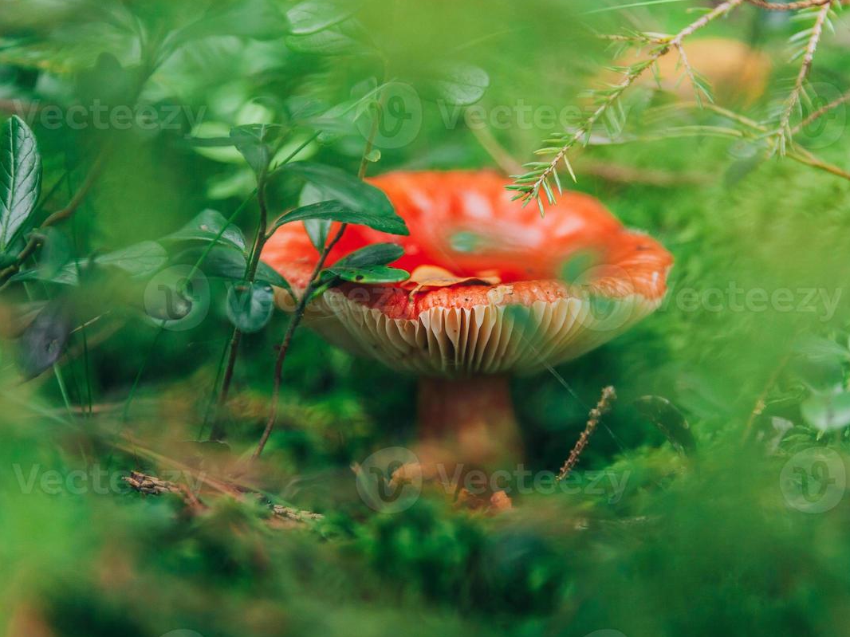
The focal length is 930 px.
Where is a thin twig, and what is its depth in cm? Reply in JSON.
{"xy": [309, 296], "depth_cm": 19.5}
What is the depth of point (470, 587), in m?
0.16
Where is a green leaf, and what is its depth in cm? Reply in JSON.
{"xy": [344, 217], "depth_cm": 17.7}
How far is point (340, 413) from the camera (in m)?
0.25
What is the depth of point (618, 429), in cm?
23.6
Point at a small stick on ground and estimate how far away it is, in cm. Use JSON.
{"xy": [588, 430], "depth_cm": 19.7}
